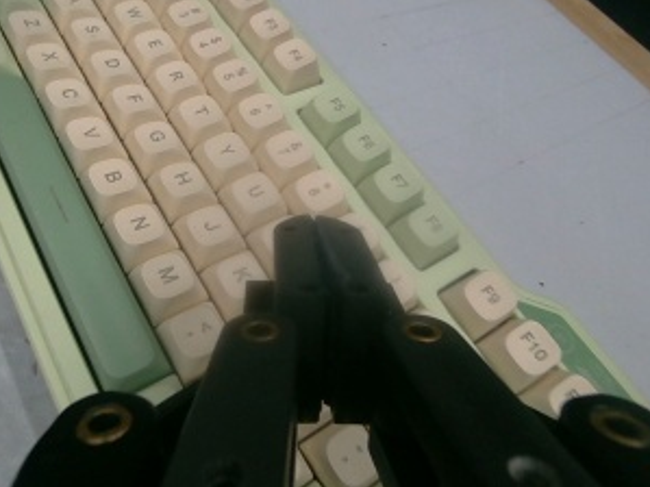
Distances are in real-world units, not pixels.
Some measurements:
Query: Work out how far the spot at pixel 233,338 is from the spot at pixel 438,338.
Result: Approx. 1.2 inches
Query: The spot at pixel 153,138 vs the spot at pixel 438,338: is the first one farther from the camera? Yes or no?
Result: Yes
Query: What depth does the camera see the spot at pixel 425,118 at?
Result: Approx. 9.9 inches
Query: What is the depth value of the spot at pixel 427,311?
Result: Approx. 5.8 inches
